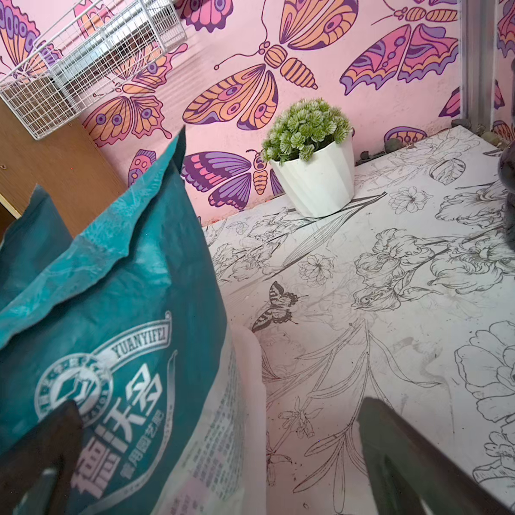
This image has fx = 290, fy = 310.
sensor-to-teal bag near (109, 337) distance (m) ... 0.101
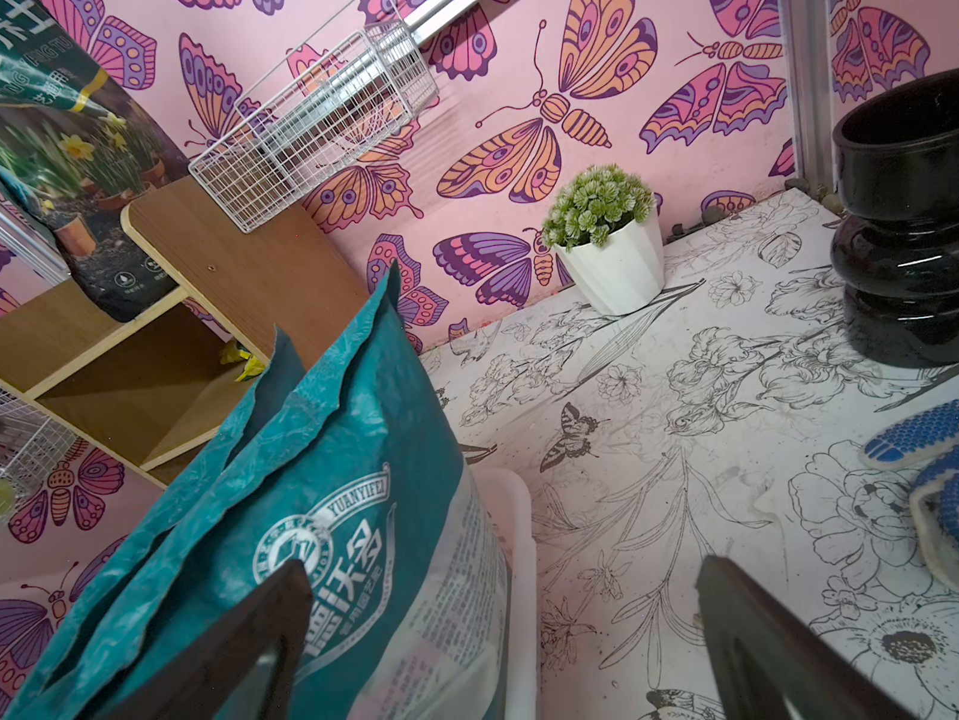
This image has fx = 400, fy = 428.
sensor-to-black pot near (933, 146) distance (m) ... 0.235
